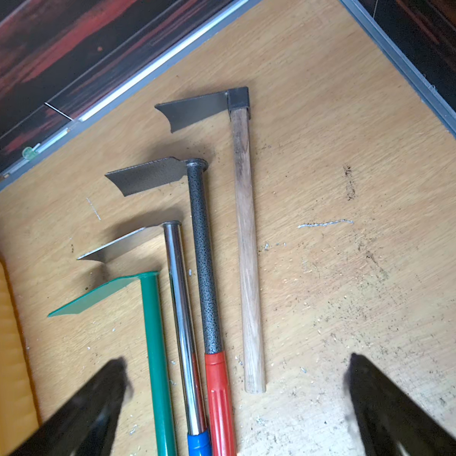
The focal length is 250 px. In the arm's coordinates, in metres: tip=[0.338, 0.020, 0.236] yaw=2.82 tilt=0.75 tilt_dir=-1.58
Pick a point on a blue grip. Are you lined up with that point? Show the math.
Blue grip: at (199, 442)
Spot straight below the gripper: (283, 318)
Error right in the picture: about -0.098 m
Error up in the picture: about -0.129 m
Picture right, in the arm's axes = (cos(yaw), sin(yaw)) = (cos(2.82), sin(2.82)) = (-0.949, 0.316)
Picture up, in the arm's axes = (-sin(yaw), cos(yaw)) = (-0.316, -0.949)
Move = error right * picture right + error up * picture up = -0.098 * (-0.949, 0.316) + (-0.129) * (-0.316, -0.949) = (0.134, 0.091) m
New position = tip + move = (0.338, 0.020) + (0.134, 0.091) = (0.472, 0.111) m
Length of the move = sqrt(0.134^2 + 0.091^2) = 0.162 m
Lined up (within 0.02 m)? 0.162 >= 0.02, so no
